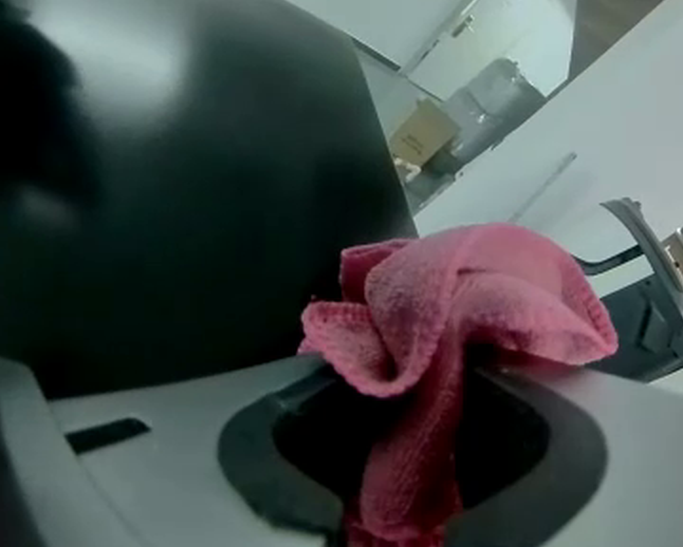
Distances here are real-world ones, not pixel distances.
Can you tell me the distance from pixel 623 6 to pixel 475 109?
138.9 centimetres

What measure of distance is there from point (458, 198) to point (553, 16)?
3557mm

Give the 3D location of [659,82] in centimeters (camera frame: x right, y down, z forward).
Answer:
(103.2, -57.5, 43.0)

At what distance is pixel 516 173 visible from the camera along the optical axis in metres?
0.869

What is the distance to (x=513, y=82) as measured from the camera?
1511 mm

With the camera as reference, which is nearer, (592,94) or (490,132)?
(592,94)

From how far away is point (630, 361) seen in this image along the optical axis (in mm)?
620

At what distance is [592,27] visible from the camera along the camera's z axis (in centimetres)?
110.5

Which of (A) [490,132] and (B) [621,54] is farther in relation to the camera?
(A) [490,132]

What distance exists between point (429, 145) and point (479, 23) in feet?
6.980

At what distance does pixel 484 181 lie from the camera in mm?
937

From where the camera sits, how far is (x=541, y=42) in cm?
229.9

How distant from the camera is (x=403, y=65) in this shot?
285.1 centimetres

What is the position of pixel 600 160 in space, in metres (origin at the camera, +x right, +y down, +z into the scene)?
(1.045, -0.414, 0.798)

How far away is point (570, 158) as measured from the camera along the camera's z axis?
30.82 inches

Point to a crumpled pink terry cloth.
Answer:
(460, 297)

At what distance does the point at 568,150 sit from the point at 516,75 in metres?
1.315

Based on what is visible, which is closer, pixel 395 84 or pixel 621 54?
pixel 621 54
